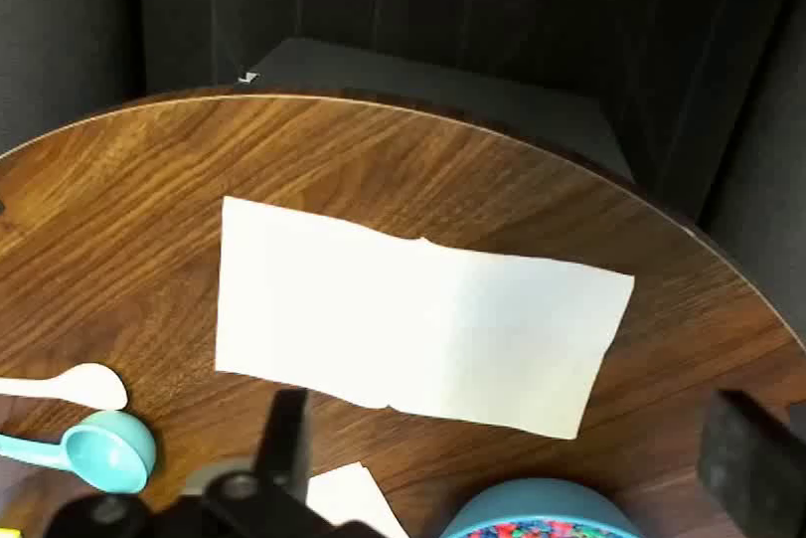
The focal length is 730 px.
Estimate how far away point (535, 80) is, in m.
1.087
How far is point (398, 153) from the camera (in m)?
0.380
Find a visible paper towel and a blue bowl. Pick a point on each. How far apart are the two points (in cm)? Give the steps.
Visible paper towel: pixel (437, 331), depth: about 43.4 cm
Blue bowl: pixel (517, 500), depth: about 44.4 cm
Offset across the image: about 11.4 cm
Depth offset = 44.4 - 43.4 = 1.0 cm
Total distance = sqrt(offset across the image^2 + depth offset^2) = sqrt(11.4^2 + 1.0^2) = 11.4 cm
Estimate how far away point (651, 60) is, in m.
1.048
